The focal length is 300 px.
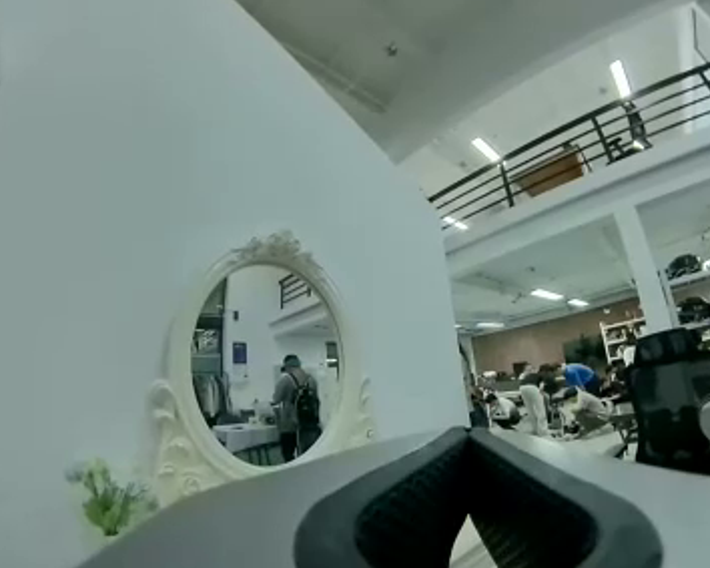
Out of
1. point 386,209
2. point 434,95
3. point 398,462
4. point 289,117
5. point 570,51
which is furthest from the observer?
point 434,95

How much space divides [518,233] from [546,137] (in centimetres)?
125.9

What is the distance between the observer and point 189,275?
0.769 meters

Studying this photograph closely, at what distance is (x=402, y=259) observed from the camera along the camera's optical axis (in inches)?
51.05

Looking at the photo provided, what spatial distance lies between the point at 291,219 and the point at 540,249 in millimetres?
3071

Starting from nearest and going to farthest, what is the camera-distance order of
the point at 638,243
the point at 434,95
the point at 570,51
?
the point at 638,243
the point at 570,51
the point at 434,95

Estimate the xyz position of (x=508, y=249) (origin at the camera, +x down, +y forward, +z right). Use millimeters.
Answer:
(-385, 2964, 1635)

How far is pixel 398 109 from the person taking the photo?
470.0 cm

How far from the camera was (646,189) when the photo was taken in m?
1.747

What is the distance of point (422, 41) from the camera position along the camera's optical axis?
11.890ft

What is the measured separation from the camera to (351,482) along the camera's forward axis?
7.0cm

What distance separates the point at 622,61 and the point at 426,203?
4.318m

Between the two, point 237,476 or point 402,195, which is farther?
point 402,195

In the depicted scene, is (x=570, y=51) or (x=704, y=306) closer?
(x=704, y=306)

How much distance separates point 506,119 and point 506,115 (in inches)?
3.04

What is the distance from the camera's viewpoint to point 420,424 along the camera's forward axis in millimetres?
1077

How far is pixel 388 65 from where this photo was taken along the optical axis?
4082 mm

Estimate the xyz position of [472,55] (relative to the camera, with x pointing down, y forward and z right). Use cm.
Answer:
(-331.5, 349.3, 143.6)

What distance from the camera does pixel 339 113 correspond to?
4.333ft

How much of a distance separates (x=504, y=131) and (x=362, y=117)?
2483 mm

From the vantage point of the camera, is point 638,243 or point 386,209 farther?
point 638,243

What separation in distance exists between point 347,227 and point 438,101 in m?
4.287

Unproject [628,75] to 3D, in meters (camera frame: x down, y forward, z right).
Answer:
(-3.211, 2.668, 3.687)
